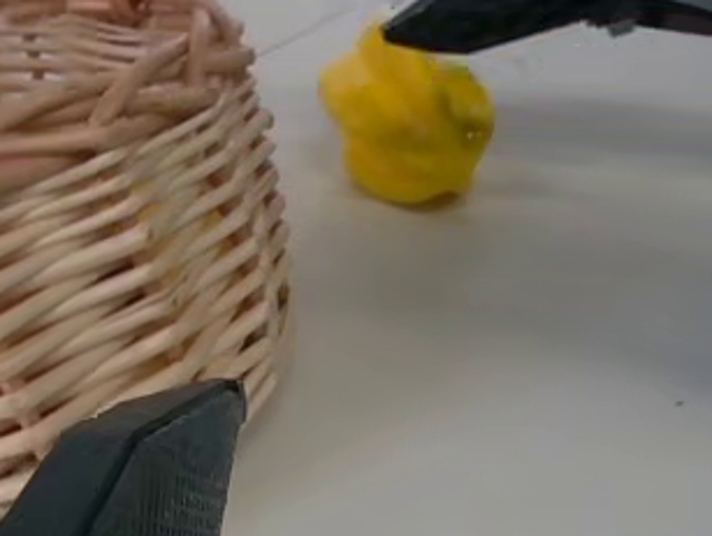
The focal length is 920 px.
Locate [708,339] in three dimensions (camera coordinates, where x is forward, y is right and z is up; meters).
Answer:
(0.305, 0.122, -0.025)

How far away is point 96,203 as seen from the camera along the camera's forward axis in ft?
0.652

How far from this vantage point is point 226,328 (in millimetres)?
237

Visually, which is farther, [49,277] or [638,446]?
[638,446]

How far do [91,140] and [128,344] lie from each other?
47mm

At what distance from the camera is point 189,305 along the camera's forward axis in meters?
0.224

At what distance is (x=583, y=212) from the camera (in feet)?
1.304

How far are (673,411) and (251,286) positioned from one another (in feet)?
0.433

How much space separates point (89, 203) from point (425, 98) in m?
0.212

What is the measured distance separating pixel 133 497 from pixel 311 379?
0.215 meters

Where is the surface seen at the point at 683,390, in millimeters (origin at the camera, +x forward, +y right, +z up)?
(278, 103, -39)

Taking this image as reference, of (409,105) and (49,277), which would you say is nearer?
(49,277)

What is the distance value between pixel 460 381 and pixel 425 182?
0.409 ft

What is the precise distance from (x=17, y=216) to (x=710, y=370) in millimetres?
212

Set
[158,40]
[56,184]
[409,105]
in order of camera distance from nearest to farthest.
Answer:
1. [56,184]
2. [158,40]
3. [409,105]

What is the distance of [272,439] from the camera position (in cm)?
26.4

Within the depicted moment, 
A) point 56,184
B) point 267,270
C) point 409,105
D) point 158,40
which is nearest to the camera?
point 56,184

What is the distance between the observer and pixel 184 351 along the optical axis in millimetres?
225

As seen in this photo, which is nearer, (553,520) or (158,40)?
(553,520)

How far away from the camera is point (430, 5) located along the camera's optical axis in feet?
1.085

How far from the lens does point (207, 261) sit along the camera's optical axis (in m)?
0.229

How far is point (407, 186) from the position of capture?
1.287ft

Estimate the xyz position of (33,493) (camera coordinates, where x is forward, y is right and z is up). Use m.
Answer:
(0.073, -0.025, -0.018)
